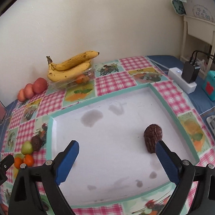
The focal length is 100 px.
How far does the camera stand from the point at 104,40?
388 millimetres

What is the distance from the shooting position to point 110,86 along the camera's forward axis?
1.029 feet

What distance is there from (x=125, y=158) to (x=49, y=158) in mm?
167

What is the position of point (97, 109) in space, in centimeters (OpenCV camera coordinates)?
(-2.7, 0.6, 26.6)

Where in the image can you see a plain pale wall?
[100,25]

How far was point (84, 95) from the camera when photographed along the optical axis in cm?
31.5

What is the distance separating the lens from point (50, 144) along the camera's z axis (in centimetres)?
20.7

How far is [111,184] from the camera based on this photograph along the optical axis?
14.8cm

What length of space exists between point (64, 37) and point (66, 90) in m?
0.25

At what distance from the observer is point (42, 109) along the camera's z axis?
32.5 centimetres

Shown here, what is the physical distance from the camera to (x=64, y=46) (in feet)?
1.24

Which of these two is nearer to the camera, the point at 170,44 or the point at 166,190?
the point at 166,190

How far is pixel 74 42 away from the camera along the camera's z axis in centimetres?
37.2

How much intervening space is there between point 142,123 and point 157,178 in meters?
0.12

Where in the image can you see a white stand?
(199, 33)

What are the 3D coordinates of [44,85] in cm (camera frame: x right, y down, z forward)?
(-30.6, -11.1, 41.1)

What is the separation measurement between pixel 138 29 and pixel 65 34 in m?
0.34

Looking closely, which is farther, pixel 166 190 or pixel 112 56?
pixel 112 56

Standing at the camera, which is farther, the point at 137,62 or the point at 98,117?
the point at 137,62
